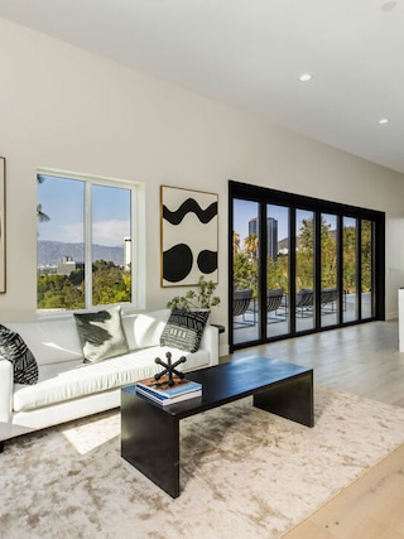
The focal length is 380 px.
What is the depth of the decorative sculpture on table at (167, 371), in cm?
243.2
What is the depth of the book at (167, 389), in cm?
238.7
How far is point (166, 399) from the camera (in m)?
2.328
